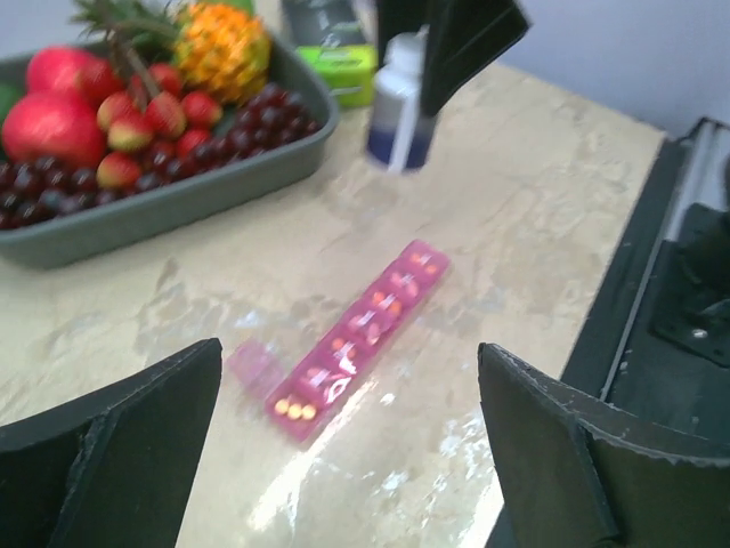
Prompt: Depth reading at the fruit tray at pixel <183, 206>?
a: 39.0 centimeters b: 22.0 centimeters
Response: a

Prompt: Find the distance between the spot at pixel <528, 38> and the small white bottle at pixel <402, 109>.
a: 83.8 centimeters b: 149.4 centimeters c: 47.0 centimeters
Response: c

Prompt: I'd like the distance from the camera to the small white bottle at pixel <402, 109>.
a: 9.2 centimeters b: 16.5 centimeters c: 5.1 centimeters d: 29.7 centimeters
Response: d

